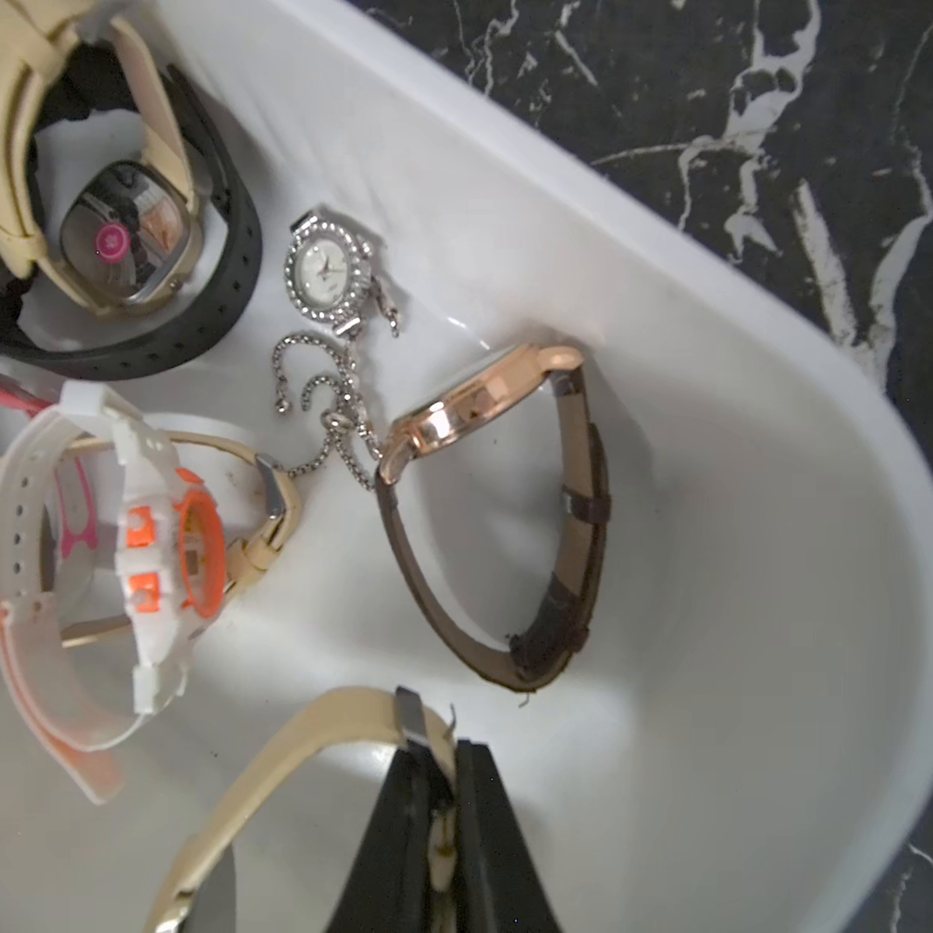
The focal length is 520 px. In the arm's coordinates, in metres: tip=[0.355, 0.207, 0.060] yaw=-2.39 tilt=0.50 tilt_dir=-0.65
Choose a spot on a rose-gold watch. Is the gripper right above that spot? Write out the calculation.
Rose-gold watch: pixel (522, 669)
Spot straight below the gripper: (468, 676)
Gap right in the image ≈ 0.014 m
Gap up in the image ≈ 0.008 m
Image right, in the arm's axes = (cos(yaw), sin(yaw)) = (cos(-2.39), sin(-2.39)) = (-0.731, -0.683)
Image up, in the arm's axes = (-sin(yaw), cos(yaw)) = (0.683, -0.731)
Move = gap right × image right + gap up × image up = 0.014 × (-0.731, -0.683) + 0.008 × (0.683, -0.731) = (-0.005, -0.015) m
New position = tip + move = (0.355, 0.207) + (-0.005, -0.015) = (0.350, 0.192) m
Length of the move = √((-0.005)² + (-0.015)²) = 0.016 m
Lined up (within 0.02 m)? 0.016 < 0.02, so yes
